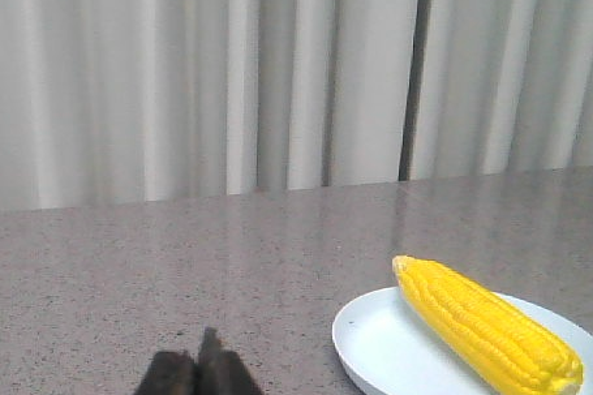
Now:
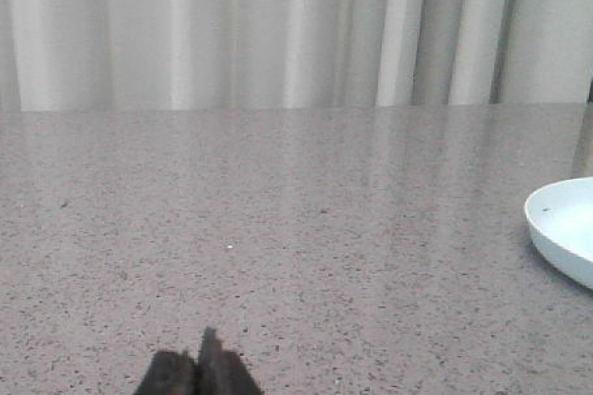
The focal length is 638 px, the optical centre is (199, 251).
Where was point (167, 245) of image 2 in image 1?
[45, 385]
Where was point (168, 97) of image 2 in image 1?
[38, 193]
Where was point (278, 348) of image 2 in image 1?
out of view
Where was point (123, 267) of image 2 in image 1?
out of view
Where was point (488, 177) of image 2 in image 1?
[314, 276]
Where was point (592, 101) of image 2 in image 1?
[401, 180]
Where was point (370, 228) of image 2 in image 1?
hidden
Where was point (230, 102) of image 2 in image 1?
[97, 193]
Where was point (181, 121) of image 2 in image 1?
[52, 221]
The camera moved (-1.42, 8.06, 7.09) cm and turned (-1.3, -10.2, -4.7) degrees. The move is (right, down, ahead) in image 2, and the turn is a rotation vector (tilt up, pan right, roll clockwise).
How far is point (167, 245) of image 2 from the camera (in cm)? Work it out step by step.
Match in image 1: (45, 385)
Lens distortion: small
Without the rotation = (45, 385) rotated by (1.3, 10.2, 4.7) degrees = (152, 358)
Disparity in y = 358 - 245 = 113 px
Pixels from centre = 358 - 251 = 107 px
Depth = (focal length * move down - pixels from centre * move ahead) / disparity = (638 * 8.06 - 107 * 7.09) / 113 = (5142.28 - 758.63) / 113 = 4383.65 / 113 = 38.8 cm
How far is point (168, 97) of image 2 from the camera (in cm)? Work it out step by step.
Match in image 1: (38, 193)
Lens distortion: small
Without the rotation = (38, 193) rotated by (1.3, 10.2, 4.7) degrees = (160, 172)
Disparity in y = 172 - 97 = 75 px
Pixels from centre = 172 - 251 = -79 px
Depth = (focal length * move down - pixels from centre * move ahead) / disparity = (638 * 8.06 - (-79) * 7.09) / 75 = (5142.28 - (-560.11)) / 75 = 5702.39 / 75 = 76.0 cm
